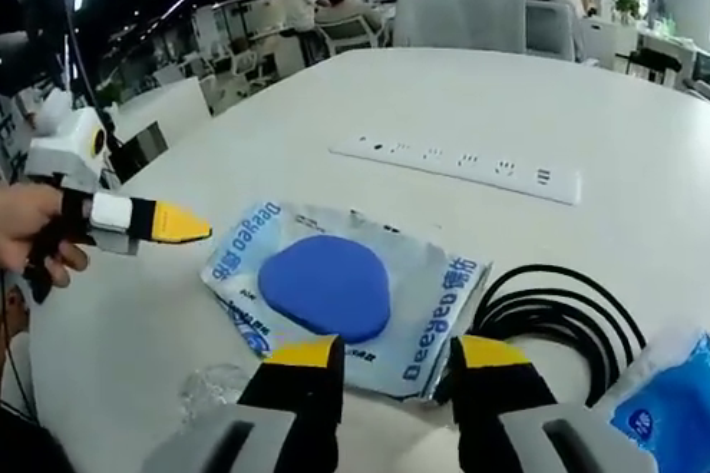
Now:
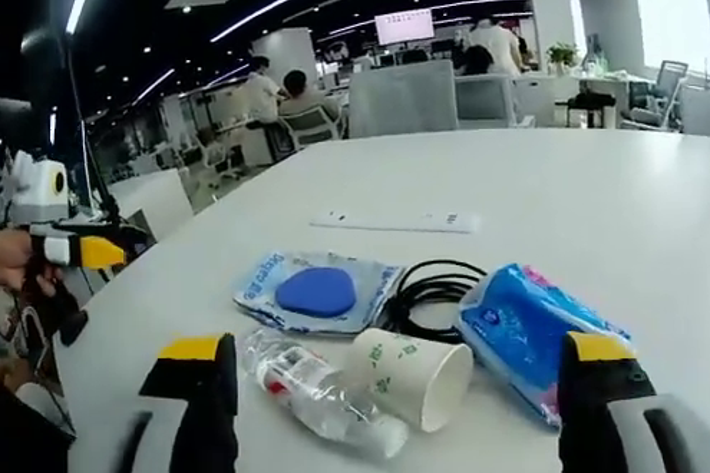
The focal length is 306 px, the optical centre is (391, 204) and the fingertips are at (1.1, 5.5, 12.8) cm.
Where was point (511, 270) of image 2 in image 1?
[707, 353]
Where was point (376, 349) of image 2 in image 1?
out of view
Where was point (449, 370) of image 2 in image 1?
out of view
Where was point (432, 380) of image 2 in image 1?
out of view
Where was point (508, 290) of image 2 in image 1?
[688, 384]
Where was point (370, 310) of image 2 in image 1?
[424, 352]
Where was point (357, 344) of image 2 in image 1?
out of view
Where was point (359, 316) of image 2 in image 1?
[398, 357]
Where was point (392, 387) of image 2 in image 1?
out of view
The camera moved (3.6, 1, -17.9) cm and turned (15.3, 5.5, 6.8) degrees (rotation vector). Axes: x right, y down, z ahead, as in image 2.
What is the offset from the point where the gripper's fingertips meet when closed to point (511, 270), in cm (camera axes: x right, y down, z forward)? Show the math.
Match in image 1: (707, 353)
Lens distortion: too large to triangulate
Depth ~ 23.7 cm
Right of the camera ~ 10.0 cm
Down from the camera ~ 5.5 cm
Offset = (right, down, depth) - fingertips = (10.0, 5.5, 23.7) - (1.1, 5.5, 12.8) = (8.9, 0.0, 10.9) cm
Is that point where the fingertips would close? no
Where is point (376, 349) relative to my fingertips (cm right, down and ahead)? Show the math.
Match in image 1: out of view, so can't triangulate
Depth ~ 21.6 cm
Right of the camera ~ -1.2 cm
Down from the camera ~ 11.1 cm
Offset = (right, down, depth) - fingertips = (-1.2, 11.1, 21.6) - (1.1, 5.5, 12.8) = (-2.3, 5.6, 8.8) cm
Is that point where the fingertips would close? no
